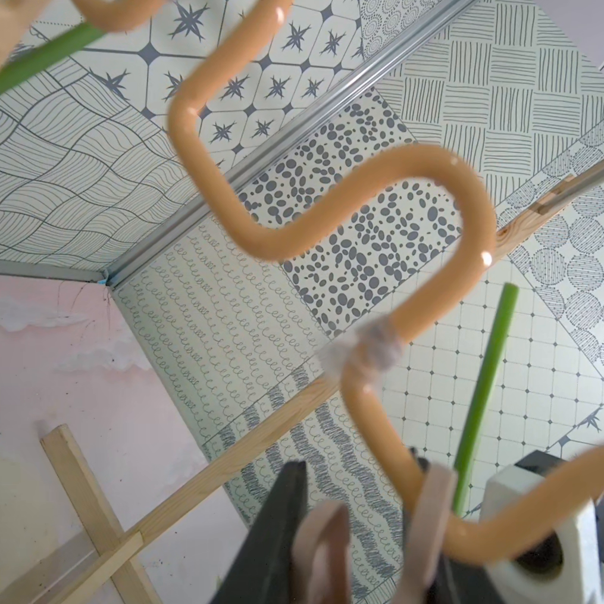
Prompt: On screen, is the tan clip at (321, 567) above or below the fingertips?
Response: below

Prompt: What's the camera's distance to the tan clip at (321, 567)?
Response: 6.8 centimetres

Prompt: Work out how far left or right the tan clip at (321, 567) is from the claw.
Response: left by 0.6 centimetres

